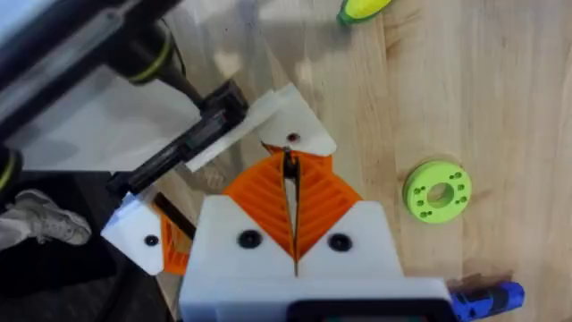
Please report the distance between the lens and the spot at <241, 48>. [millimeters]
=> Close to 370 millimeters.
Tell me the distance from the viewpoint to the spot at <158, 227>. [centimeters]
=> About 24.1 centimeters.
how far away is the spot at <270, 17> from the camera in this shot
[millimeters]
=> 362 millimeters.
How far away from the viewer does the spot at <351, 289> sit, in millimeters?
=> Estimated at 110 millimeters.
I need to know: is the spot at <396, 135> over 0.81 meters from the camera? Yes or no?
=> no
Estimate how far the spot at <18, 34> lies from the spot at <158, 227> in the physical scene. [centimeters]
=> approx 18.8 centimeters
